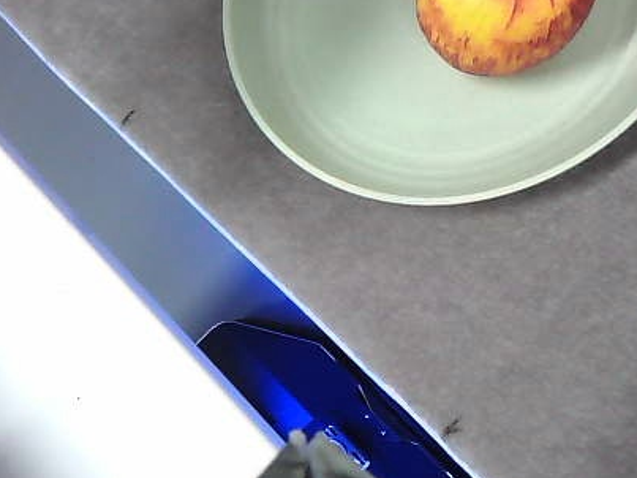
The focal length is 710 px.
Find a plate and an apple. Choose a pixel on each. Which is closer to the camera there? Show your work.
Plate: pixel (340, 79), depth ~ 32.9 cm
Apple: pixel (503, 5), depth ~ 24.9 cm
Compare the depths: 24.9 < 32.9
Closer to the camera: apple
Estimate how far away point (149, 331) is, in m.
0.33
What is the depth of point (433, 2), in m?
0.26
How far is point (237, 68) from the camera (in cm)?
32.0
